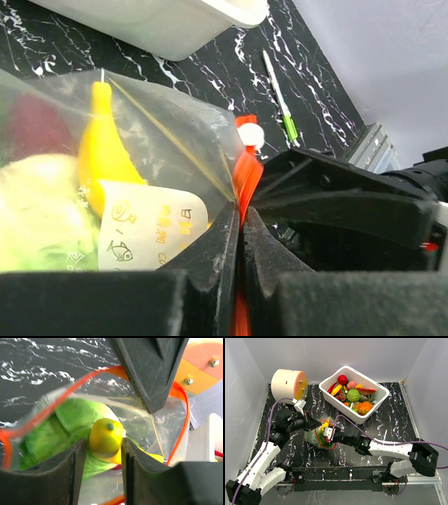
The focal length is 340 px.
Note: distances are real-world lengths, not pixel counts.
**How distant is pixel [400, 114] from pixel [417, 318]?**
32.0 inches

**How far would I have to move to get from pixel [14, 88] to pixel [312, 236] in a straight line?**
12.4 inches

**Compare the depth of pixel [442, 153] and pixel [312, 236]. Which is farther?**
pixel [442, 153]

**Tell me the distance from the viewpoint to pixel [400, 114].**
29.0 inches

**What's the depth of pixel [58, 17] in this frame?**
15.2 inches

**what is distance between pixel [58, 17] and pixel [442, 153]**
16.3 inches

